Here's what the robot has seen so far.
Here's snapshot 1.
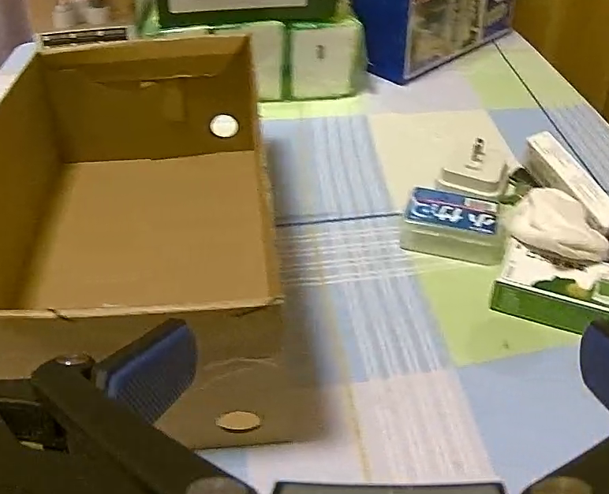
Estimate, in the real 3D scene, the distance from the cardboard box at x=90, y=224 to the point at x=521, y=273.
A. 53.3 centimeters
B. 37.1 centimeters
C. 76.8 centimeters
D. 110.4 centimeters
B
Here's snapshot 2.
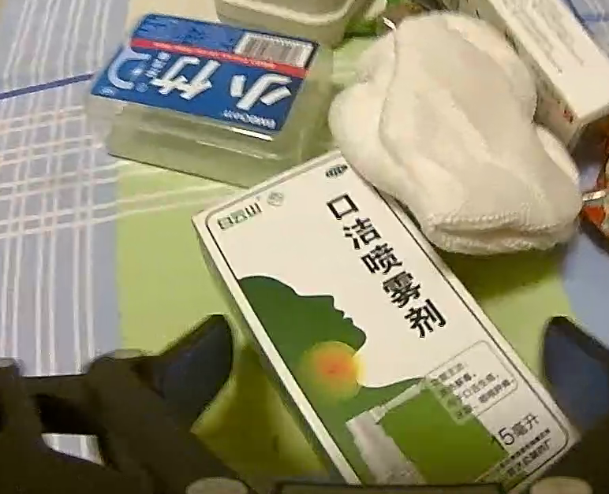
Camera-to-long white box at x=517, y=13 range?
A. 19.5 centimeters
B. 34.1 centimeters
A
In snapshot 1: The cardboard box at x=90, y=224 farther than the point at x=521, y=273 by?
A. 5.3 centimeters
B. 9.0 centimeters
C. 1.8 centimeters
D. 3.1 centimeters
B
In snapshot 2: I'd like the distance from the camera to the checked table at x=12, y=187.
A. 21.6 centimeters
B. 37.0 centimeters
A
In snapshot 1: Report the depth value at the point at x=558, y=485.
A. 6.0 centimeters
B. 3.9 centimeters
A
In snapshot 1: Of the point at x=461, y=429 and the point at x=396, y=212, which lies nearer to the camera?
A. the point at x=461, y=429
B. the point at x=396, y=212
A
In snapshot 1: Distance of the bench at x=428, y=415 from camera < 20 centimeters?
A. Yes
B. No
B
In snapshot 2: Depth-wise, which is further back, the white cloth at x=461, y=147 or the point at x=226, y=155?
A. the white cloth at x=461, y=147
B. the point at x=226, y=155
B
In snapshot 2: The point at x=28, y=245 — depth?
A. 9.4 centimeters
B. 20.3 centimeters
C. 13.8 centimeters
B
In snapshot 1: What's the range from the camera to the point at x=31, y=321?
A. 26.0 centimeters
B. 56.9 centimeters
A
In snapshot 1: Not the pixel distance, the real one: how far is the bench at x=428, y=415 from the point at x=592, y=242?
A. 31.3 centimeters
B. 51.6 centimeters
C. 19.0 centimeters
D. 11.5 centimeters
C
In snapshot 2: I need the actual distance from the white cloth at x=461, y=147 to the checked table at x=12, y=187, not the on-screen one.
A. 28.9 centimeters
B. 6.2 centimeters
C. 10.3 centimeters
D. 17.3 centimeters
D
